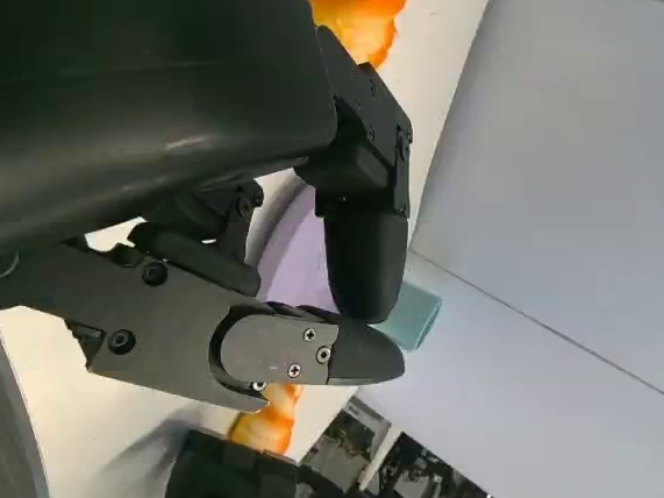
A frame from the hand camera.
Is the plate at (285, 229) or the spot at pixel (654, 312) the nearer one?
the plate at (285, 229)
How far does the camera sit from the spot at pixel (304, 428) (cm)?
73.8 centimeters
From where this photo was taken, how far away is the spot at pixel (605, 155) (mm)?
504 millimeters
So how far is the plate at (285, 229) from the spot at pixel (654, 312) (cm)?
48.4 centimeters
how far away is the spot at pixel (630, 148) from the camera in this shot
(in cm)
48.8 centimeters
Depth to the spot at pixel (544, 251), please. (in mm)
585 millimeters
